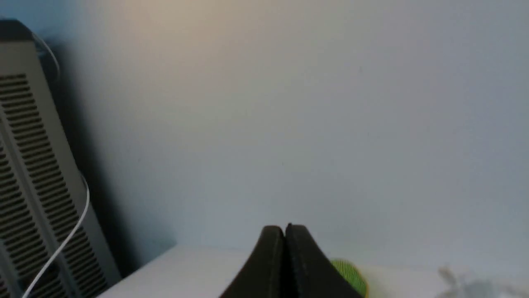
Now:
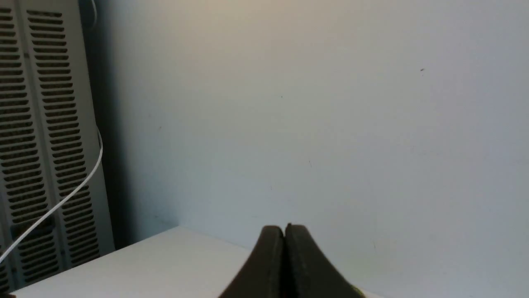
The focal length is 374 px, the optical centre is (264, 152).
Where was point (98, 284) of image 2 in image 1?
out of view
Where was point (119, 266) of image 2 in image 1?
[127, 295]
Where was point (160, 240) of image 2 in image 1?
[161, 262]
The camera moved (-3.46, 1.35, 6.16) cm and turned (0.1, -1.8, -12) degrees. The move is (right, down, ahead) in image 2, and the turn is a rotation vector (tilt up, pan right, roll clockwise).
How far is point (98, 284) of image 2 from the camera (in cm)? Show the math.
Same point in image 1: out of view, so can't triangulate
Depth by eye: about 65.8 cm
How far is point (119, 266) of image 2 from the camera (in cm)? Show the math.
Same point in image 1: (127, 295)
Lens distortion: small
With the camera's turn undone = (127, 295) rotated by (-0.1, 1.8, 12) degrees = (114, 264)
Disparity in x = 114 - 119 = -5 px, too small to triangulate
Depth by eye: about 71.5 cm
